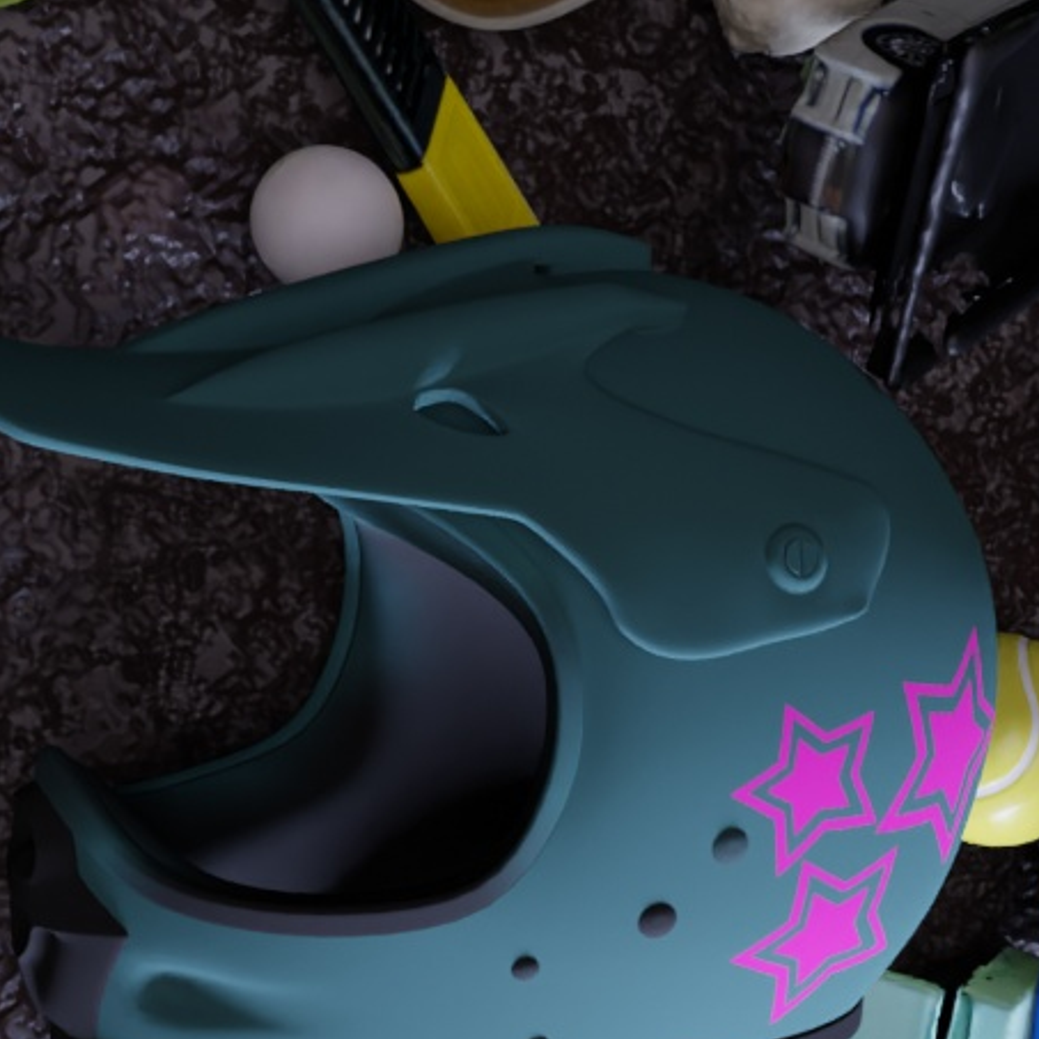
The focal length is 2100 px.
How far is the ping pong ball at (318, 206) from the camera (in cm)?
56.4
